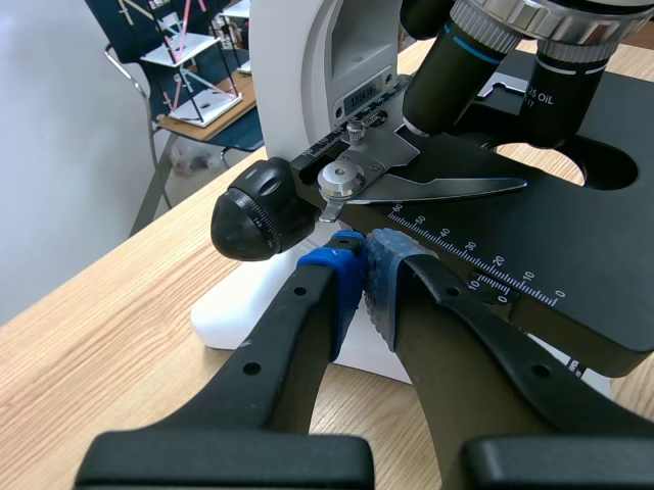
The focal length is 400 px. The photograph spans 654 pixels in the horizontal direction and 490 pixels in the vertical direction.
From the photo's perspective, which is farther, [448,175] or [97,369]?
[97,369]

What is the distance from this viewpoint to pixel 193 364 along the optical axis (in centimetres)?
32.0

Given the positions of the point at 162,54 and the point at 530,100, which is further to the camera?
the point at 162,54

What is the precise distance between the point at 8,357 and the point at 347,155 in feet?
1.193

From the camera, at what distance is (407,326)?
4.19 inches

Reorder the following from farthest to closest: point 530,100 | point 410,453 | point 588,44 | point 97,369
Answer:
point 97,369
point 410,453
point 530,100
point 588,44

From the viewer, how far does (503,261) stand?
0.412ft

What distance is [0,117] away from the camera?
97.1 centimetres

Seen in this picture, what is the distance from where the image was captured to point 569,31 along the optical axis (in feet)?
0.344

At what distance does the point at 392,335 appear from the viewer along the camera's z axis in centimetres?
11.6

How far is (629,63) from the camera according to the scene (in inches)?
20.72

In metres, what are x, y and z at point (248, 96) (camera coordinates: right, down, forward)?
(-0.231, -0.441, 1.132)

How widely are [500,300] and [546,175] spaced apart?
0.058 meters

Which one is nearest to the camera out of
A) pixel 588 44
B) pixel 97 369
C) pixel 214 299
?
pixel 588 44

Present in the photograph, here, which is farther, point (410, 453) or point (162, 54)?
point (162, 54)

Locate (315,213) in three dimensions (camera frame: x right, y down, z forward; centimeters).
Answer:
(-0.9, -2.3, 23.9)

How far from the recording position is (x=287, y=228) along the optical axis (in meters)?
0.227

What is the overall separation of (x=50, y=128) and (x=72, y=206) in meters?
0.220

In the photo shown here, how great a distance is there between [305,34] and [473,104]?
0.082 meters

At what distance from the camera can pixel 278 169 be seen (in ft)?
0.741

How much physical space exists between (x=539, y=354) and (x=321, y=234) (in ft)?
0.647

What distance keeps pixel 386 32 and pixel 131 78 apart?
3.657 feet

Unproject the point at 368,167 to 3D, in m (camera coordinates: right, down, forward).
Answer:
(0.015, -0.033, 0.158)
